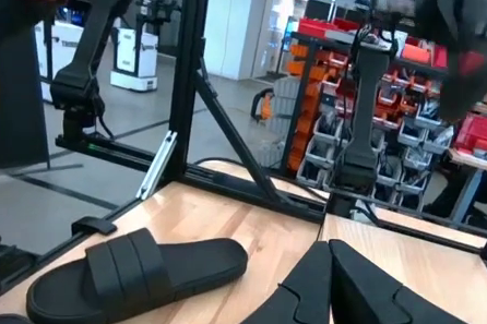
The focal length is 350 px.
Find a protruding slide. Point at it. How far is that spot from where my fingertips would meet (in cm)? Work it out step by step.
Where the fingertips would meet: pixel (327, 255), depth ≈ 10.9 cm
Protruding slide: pixel (134, 275), depth ≈ 39.0 cm
Ahead = object depth − fingertip depth = 39.0 − 10.9 = 28.1 cm
Right of the fingertips ≈ -18.6 cm
Down from the fingertips ≈ 7.1 cm
Distance = √(ahead² + right² + down²) = √(28.1² + (-18.6)² + 7.1²) = 34.4 cm
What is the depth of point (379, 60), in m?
0.729
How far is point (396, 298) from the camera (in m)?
0.067
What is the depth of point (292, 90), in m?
2.582
